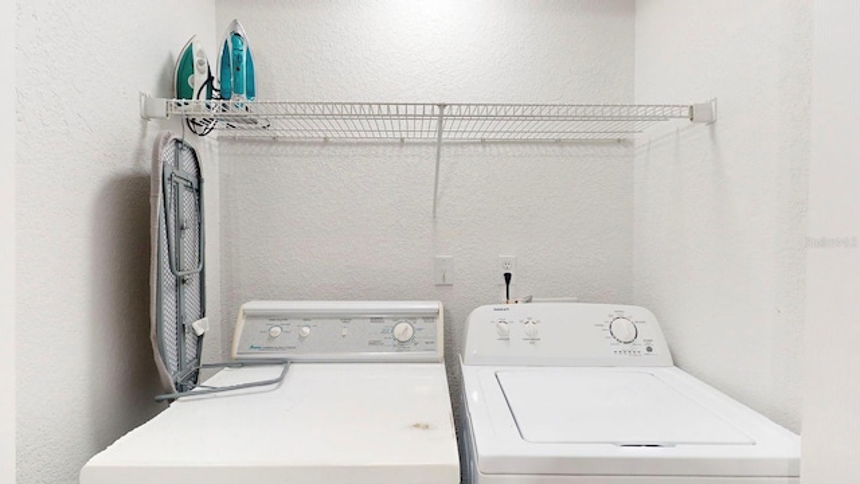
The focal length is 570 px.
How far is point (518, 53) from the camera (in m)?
1.897
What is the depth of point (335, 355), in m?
1.625
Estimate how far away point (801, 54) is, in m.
1.160
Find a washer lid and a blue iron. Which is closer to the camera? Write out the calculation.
Washer lid: pixel (612, 409), depth ≈ 125.9 cm
Blue iron: pixel (237, 66), depth ≈ 161.1 cm
Depths: 125.9 < 161.1
Answer: washer lid
